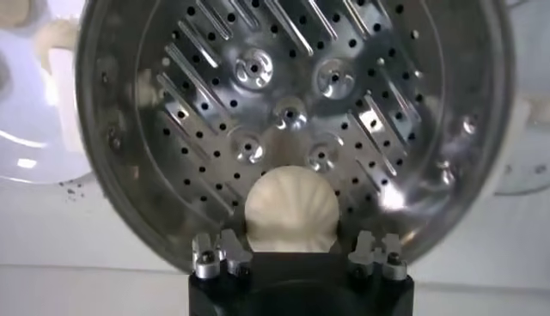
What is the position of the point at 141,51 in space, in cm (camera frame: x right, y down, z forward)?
(-11.5, -9.2, 23.8)

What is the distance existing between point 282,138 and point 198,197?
10.9 centimetres

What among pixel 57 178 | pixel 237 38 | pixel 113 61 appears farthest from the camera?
pixel 57 178

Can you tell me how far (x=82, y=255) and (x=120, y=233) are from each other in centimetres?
9.3

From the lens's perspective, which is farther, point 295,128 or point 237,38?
point 295,128

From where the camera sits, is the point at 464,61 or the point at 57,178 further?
the point at 57,178

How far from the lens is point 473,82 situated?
8.47 inches

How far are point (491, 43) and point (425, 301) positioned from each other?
1.534ft

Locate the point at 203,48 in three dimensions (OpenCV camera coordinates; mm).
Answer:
(-65, -97, 245)

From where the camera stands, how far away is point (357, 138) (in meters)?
0.270

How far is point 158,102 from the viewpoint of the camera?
0.263m

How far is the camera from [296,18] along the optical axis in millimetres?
234

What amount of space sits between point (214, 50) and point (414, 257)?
246mm

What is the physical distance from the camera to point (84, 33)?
0.578 feet

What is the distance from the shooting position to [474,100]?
0.709 ft

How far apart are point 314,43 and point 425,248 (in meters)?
0.195

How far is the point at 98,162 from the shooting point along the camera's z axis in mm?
209

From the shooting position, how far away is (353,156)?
10.88 inches

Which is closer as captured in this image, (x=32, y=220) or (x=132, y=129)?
(x=132, y=129)

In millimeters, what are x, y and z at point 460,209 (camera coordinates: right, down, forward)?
(145, 39, 226)

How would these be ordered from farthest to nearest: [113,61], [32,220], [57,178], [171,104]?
1. [32,220]
2. [57,178]
3. [171,104]
4. [113,61]

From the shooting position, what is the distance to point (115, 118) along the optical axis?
0.756 feet

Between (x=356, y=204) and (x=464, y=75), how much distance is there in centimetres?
14.9
